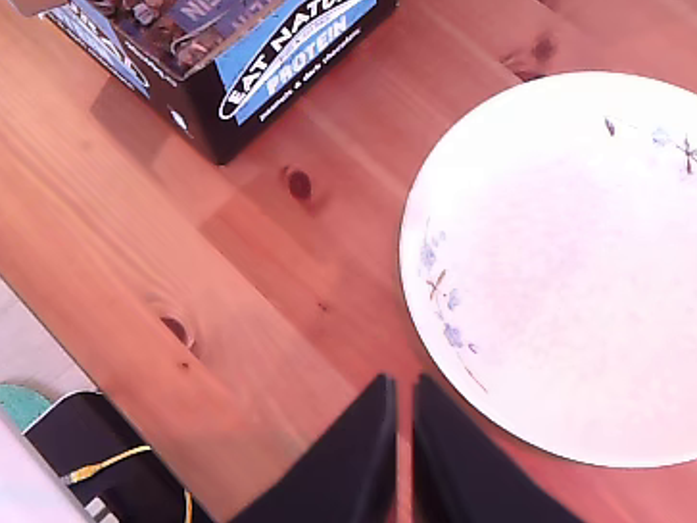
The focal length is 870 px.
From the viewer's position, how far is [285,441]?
0.41 meters

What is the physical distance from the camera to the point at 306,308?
1.431 ft

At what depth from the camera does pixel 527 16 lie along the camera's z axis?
49.1 centimetres

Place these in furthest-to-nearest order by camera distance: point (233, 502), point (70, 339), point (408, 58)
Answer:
point (408, 58) > point (70, 339) > point (233, 502)

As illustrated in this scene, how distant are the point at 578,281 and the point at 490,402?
0.08 m

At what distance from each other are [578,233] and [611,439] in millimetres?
103

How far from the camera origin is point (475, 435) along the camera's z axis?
4.28 inches

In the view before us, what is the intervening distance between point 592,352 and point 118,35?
267 mm

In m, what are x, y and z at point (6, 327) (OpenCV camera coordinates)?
(-0.484, 0.093, 1.270)

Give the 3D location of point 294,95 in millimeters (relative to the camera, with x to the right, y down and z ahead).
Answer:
(-29, -89, 464)

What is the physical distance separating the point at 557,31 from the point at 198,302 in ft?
0.82

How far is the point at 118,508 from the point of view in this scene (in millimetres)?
1038

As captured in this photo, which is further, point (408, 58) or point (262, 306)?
point (408, 58)

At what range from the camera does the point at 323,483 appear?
0.10 meters

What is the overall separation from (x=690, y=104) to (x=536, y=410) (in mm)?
174

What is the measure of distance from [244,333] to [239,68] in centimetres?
12.9

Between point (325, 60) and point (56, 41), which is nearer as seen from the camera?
point (325, 60)

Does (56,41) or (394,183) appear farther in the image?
(56,41)

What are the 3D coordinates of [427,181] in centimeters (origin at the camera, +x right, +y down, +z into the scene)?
(3.9, -4.0, 42.9)

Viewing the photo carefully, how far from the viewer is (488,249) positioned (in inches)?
16.98

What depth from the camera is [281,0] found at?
394mm

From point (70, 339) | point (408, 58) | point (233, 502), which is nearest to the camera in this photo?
point (233, 502)

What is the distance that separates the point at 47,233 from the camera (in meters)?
0.46
